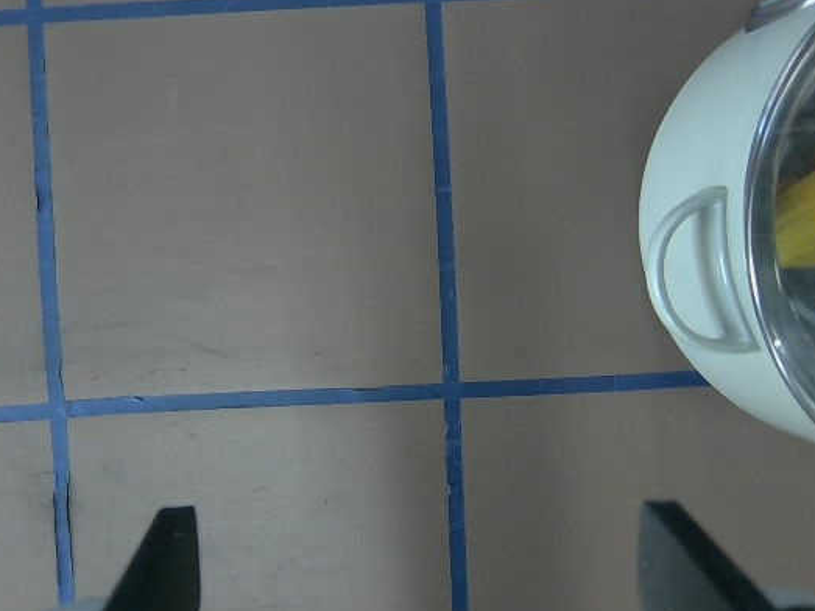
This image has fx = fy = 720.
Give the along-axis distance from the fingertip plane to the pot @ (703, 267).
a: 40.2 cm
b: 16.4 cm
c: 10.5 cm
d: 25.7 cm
b: 16.4 cm

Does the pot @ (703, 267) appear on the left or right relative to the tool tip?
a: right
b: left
a: right

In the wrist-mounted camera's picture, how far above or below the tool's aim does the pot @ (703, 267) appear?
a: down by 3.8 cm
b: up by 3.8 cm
b: up by 3.8 cm

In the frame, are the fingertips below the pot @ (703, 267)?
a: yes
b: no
a: yes

